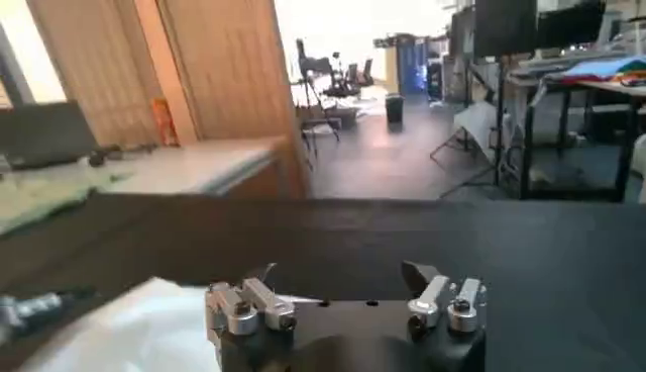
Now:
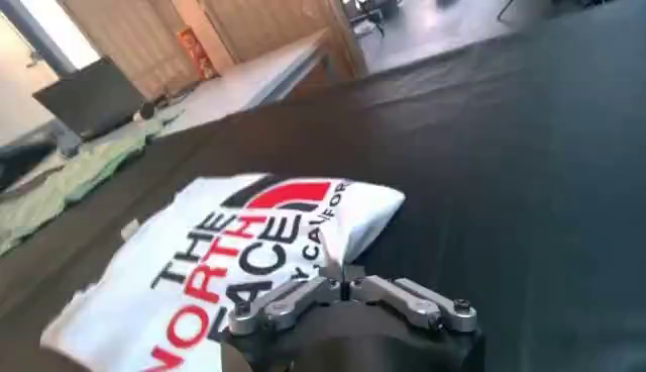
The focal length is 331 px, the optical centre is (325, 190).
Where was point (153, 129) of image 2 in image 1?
[99, 182]
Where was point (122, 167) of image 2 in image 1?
[58, 213]
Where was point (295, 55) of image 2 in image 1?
[253, 151]
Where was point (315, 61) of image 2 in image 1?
[268, 162]
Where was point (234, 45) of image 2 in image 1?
[202, 123]
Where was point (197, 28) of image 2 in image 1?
[171, 100]
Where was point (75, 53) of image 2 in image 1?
[34, 75]
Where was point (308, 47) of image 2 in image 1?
[265, 148]
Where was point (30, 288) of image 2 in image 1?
out of view
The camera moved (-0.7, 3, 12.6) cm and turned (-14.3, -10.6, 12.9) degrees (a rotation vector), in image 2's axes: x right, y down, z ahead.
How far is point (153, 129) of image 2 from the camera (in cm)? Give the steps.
Same point in image 1: (99, 182)
Lens distortion: small
Without the rotation = (99, 182) rotated by (14.3, 10.6, -12.9) degrees = (171, 144)
Parallax in x = 171 - 153 = 18 px
Pixels from centre = 171 - 325 = -154 px
Depth = (focal length × move right - pixels from centre × move ahead) / parallax = (331 × (-0.7) - (-154) × 12.6) / 18 = (-231.7 - (-1940.4)) / 18 = 1708.7 / 18 = 94.9 cm
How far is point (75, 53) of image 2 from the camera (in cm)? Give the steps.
Same point in image 1: (34, 75)
Lens distortion: small
Without the rotation = (34, 75) rotated by (14.3, 10.6, -12.9) degrees = (83, 59)
Parallax in x = 83 - 75 = 8 px, too small to triangulate
Depth by eye ≈ 316.6 cm
